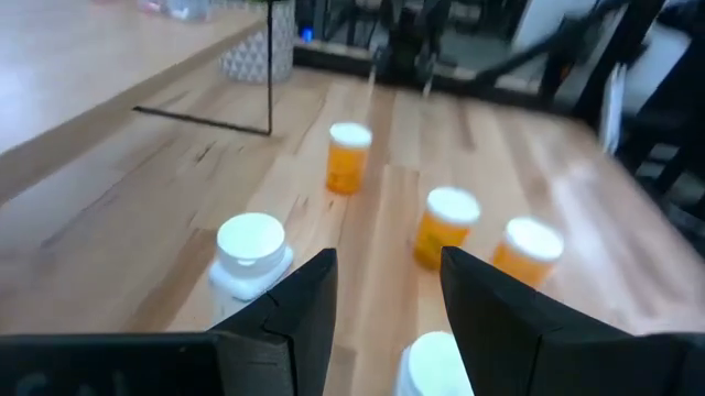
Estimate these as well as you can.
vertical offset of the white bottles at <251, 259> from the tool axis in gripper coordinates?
You'd move 42 mm down.
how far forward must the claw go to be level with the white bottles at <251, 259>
Approximately 79 mm.
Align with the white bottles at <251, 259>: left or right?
That's left.
